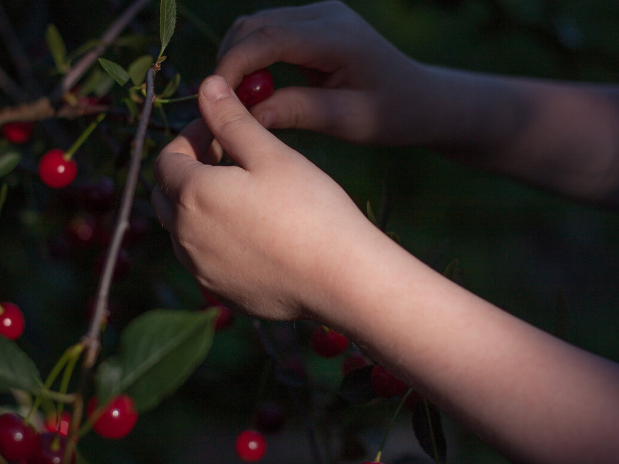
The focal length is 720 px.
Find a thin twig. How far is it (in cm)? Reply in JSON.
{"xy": [120, 228], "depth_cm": 27.5}
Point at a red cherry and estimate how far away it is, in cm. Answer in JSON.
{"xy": [114, 417], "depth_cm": 28.8}
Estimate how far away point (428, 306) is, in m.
0.30
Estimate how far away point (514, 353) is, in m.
0.30
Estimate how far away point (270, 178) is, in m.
0.33
